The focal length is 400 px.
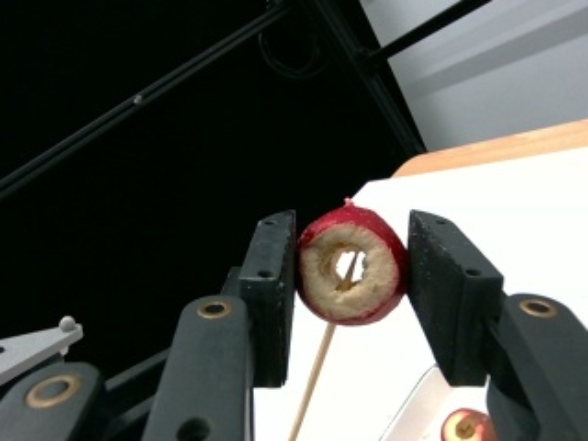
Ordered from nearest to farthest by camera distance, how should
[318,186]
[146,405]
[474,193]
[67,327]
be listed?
[146,405] < [67,327] < [474,193] < [318,186]

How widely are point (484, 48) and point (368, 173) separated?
24.15 inches

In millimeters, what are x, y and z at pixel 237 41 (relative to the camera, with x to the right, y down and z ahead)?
(-176, -572, 1283)

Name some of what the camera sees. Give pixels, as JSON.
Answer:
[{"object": "cored fruit", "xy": [353, 267]}]

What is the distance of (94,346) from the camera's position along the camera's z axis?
3.744 ft

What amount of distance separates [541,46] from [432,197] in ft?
3.903

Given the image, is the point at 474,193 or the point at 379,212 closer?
the point at 474,193

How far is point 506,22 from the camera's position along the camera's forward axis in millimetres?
1308

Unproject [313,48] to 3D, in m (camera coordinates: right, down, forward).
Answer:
(0.071, -0.610, 1.411)

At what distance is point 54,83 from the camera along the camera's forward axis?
107.9cm

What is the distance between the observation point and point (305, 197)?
1.426m

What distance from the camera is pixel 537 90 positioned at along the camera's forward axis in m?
1.354

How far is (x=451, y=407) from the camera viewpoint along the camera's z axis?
224mm

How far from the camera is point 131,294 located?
3.864ft

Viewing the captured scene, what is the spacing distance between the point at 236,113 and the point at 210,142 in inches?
5.19

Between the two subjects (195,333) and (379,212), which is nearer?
(195,333)

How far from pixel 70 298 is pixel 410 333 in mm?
1074

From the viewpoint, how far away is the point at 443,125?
66.43 inches
